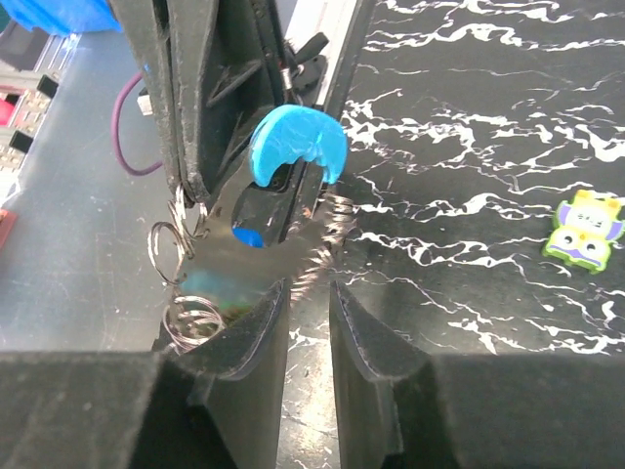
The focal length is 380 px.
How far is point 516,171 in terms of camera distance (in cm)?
40.1

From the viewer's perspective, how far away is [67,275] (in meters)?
0.54

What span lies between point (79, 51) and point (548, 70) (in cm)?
74.6

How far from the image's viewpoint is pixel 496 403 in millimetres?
31

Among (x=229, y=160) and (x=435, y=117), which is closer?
(x=229, y=160)

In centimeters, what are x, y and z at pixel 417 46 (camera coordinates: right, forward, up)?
(13.1, 47.7, 24.0)

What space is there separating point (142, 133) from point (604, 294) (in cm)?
61.4

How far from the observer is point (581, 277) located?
14.04 inches

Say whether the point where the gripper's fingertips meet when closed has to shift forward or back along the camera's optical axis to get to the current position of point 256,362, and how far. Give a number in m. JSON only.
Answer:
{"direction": "back", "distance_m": 0.072}

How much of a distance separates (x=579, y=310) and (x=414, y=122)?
0.850 feet

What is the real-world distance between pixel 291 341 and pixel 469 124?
1.029 ft

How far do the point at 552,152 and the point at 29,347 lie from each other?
0.70 metres

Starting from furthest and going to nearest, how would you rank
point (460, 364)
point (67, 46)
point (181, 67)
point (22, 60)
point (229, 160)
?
1. point (22, 60)
2. point (67, 46)
3. point (229, 160)
4. point (181, 67)
5. point (460, 364)

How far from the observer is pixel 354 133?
470 millimetres

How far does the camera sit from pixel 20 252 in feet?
1.92

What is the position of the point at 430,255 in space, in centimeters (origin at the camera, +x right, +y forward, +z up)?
(12.3, 40.3, -1.8)

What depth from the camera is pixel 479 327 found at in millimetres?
371

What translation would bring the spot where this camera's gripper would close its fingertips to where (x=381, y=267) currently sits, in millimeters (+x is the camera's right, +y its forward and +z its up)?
(75, 266, -11)

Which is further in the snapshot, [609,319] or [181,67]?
[609,319]

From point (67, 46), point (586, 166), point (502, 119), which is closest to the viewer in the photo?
point (586, 166)

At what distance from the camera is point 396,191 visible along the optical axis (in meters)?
0.43

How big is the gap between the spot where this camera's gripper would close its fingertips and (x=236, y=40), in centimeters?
11.1

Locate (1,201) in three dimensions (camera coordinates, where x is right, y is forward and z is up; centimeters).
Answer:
(-52.1, 63.3, 6.1)

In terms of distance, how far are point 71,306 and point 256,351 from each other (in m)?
0.55

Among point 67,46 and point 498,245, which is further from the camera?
point 67,46

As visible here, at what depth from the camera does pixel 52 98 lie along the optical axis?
2.195 feet

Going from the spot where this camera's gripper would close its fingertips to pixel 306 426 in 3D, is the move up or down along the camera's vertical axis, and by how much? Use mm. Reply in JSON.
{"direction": "down", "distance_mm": 174}
